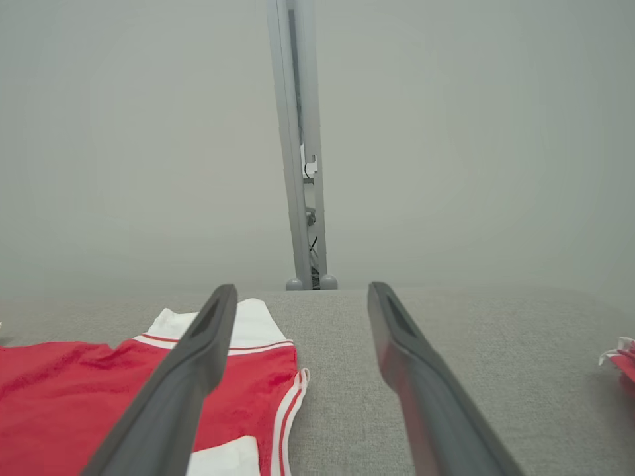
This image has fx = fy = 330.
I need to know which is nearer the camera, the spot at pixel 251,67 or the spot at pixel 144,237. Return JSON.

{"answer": "spot at pixel 251,67"}

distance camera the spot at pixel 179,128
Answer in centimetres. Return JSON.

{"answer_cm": 62.4}

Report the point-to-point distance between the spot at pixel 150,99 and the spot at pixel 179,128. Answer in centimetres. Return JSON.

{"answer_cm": 7.1}

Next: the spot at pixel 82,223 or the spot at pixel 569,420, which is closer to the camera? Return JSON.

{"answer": "spot at pixel 569,420"}

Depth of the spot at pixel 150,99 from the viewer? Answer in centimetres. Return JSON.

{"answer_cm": 60.7}

